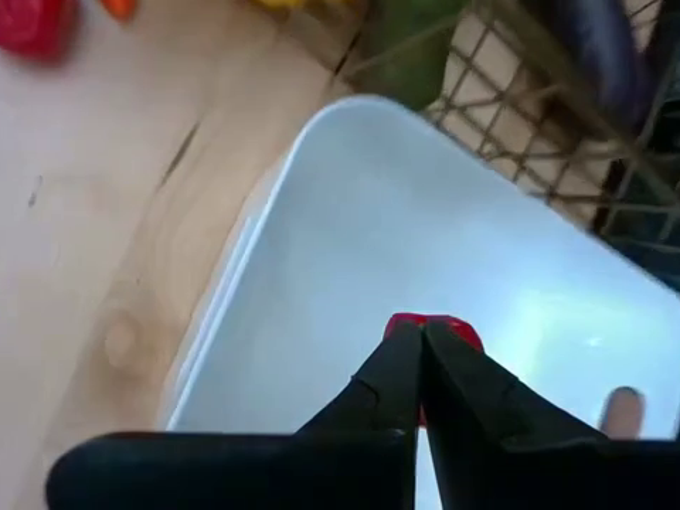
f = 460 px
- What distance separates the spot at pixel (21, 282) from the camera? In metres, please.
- roughly 0.158 metres
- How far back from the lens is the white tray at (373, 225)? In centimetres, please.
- roughly 20.8 centimetres
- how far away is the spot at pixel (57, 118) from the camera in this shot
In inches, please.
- roughly 6.3 inches
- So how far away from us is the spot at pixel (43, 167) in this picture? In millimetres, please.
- roughly 159 millimetres
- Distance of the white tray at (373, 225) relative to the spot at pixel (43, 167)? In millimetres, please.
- roughly 127 millimetres
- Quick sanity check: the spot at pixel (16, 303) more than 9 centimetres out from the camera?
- yes
